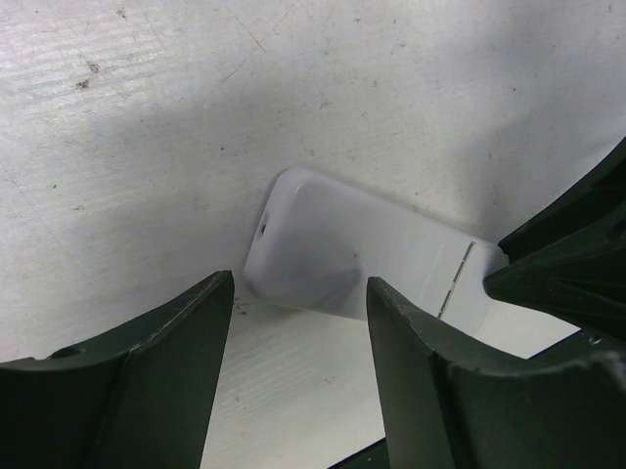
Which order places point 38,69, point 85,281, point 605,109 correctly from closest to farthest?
1. point 38,69
2. point 85,281
3. point 605,109

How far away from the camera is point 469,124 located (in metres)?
0.19

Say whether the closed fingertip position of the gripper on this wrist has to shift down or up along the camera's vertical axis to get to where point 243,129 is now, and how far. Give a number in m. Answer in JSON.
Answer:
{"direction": "up", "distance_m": 0.059}

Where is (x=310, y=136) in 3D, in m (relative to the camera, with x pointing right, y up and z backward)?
(0.000, 0.042, -0.157)

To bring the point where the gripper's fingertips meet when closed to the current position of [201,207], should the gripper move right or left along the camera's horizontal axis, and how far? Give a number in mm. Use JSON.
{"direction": "left", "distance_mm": 37}

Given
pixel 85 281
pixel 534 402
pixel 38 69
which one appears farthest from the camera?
pixel 85 281

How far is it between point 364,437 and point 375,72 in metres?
0.19

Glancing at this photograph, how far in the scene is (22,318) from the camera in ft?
0.44

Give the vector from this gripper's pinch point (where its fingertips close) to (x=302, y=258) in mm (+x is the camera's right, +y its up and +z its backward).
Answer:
(2, 10, -1)

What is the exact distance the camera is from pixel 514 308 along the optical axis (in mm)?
239

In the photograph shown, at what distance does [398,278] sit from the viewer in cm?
17.4

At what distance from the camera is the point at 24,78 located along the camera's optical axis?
116 millimetres

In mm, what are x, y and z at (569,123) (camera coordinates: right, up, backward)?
(145, 65, -213)

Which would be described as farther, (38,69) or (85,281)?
(85,281)

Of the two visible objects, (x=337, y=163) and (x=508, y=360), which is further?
(x=337, y=163)

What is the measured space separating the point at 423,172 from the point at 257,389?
13.0 centimetres

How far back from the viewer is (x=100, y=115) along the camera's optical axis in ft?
0.41

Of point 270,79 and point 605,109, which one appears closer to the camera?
point 270,79

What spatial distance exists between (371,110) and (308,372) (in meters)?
0.13

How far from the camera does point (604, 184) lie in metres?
0.15

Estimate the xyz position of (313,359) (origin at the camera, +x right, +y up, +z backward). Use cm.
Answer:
(0.1, -5.9, -18.9)

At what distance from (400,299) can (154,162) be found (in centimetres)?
9.7

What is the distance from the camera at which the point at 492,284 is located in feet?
0.63

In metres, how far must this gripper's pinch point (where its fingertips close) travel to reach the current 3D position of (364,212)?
0.04

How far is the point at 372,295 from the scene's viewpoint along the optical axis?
0.443 ft

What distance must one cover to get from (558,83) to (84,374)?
0.24 meters

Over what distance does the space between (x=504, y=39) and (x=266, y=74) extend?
0.390 ft
